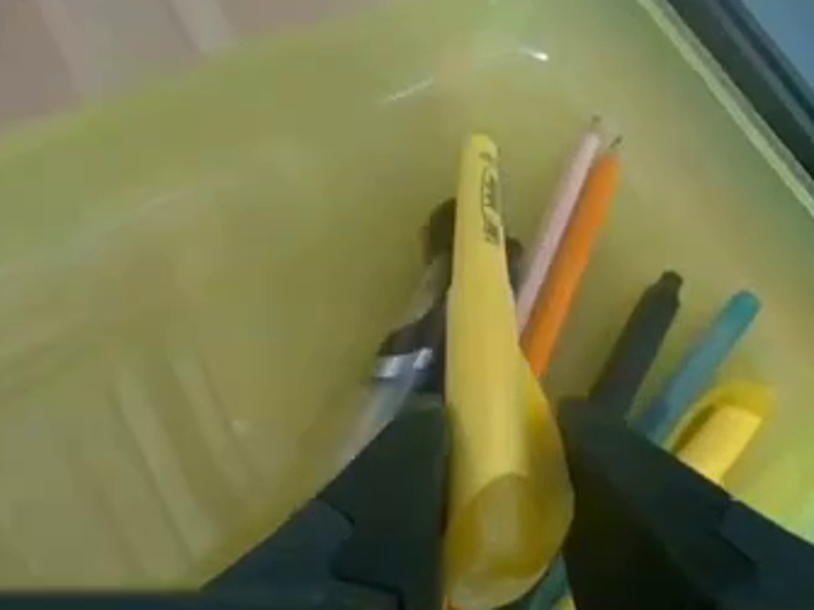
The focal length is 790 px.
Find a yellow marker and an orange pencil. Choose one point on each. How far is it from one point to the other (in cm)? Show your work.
Yellow marker: at (720, 426), depth ≈ 19.1 cm
Orange pencil: at (547, 317), depth ≈ 16.5 cm
Offset across the image ≈ 5.3 cm
Depth offset = 19.1 − 16.5 = 2.6 cm
Total distance = √(offset across the image² + depth offset²) = √(5.3² + 2.6²) = 5.9 cm
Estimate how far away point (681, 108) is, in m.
0.248
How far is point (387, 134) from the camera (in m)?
0.206
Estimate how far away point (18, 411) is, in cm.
14.5
